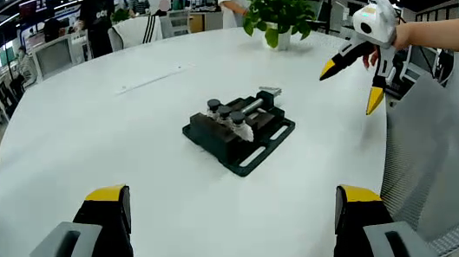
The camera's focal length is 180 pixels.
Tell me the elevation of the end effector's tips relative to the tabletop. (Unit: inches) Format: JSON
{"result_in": 3.3}
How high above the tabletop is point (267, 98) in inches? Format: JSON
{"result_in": 1.6}
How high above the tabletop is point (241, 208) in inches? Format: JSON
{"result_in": 0.0}
